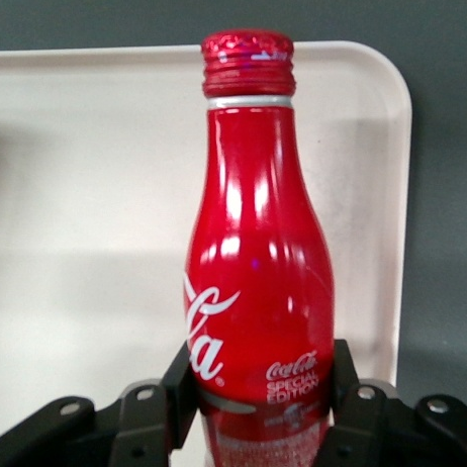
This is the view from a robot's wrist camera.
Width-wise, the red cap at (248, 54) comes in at 2 centimeters.
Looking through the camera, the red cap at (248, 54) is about 10 centimeters away.
